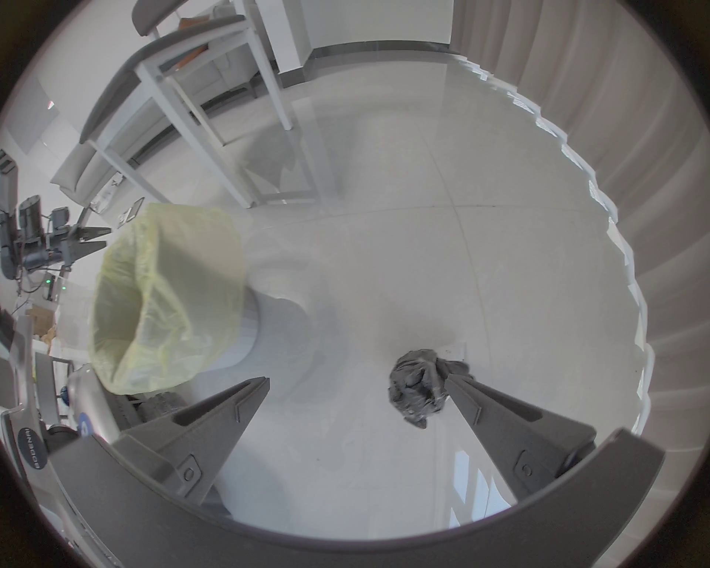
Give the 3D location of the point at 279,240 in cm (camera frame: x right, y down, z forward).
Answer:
(-17.2, -10.0, 40.8)

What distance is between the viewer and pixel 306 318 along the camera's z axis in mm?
349

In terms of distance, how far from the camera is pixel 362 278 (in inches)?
14.13

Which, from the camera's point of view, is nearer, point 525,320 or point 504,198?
point 525,320

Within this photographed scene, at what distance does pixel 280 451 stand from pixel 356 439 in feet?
0.493

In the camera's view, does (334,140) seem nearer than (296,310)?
No

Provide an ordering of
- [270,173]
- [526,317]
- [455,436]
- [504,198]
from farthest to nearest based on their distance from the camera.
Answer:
[270,173]
[504,198]
[526,317]
[455,436]

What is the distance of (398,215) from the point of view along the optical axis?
0.391 meters

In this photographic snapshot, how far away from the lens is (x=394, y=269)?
357 mm

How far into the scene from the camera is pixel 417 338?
31.5 centimetres

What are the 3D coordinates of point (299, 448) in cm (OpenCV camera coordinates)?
(-10.1, 29.6, 27.1)

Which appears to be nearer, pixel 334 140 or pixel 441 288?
pixel 441 288

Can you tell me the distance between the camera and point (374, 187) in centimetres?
42.2

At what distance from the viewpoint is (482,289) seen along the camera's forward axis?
1.067ft

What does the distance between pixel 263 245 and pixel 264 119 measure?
69.8cm

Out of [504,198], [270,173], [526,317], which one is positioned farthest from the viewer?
[270,173]

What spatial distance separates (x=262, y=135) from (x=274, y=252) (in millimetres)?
558

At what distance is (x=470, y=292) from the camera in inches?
12.86

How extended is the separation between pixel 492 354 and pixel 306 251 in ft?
1.362

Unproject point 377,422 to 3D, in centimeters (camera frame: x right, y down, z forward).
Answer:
(3.8, 23.1, 27.7)

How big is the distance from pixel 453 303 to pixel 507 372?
168mm

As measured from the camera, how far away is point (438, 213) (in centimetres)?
38.3

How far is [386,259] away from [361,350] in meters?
0.175
